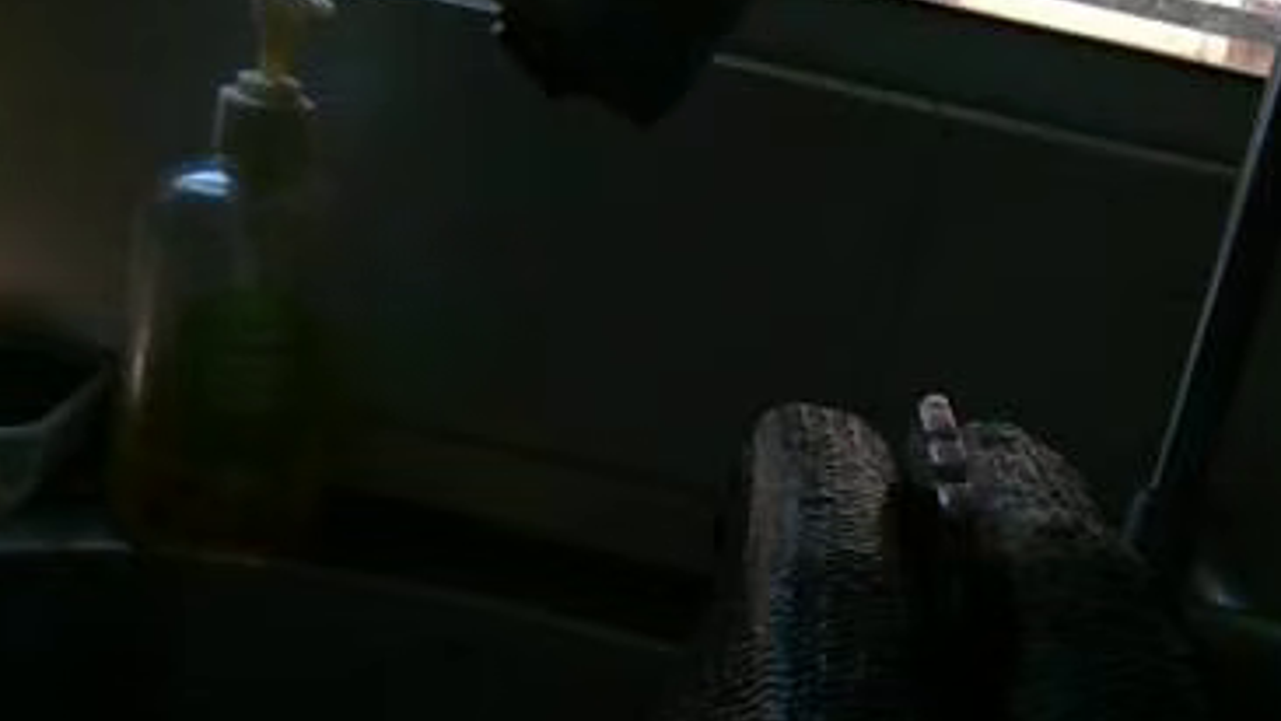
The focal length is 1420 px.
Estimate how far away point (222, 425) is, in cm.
47.2
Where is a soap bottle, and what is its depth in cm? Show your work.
Location: (222, 425)
Opposite edges: (220, 547), (227, 85)
Apparent span = sqrt((227 - 220)**2 + (547 - 85)**2) = 462 px
Actual span ~ 15.7 cm
Depth = focal length * actual span / apparent span = 1420 * 15.7 / 462 = 48.3 cm
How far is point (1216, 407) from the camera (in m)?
0.40
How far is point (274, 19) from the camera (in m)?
0.48
